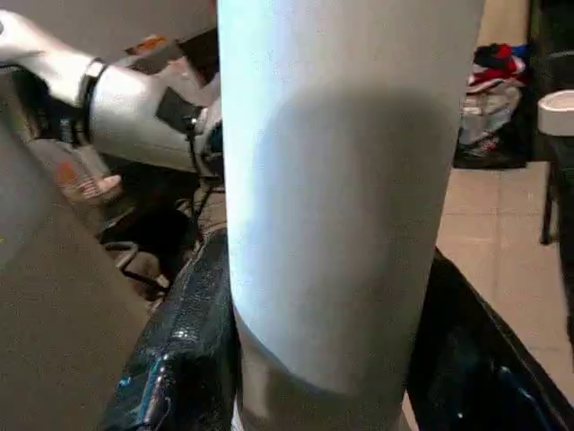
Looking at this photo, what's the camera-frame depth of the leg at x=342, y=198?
The distance between the camera and the leg at x=342, y=198 comes out to 5.2 cm.

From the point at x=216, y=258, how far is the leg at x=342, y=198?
The distance separating the point at x=216, y=258 and the leg at x=342, y=198 is roughly 3.4 cm.

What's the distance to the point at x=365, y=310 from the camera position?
By my estimate, the point at x=365, y=310 is 6.1 cm from the camera.

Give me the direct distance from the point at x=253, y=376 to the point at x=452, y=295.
The straight-line distance between the point at x=253, y=376 and the point at x=452, y=295 is 4.2 cm.

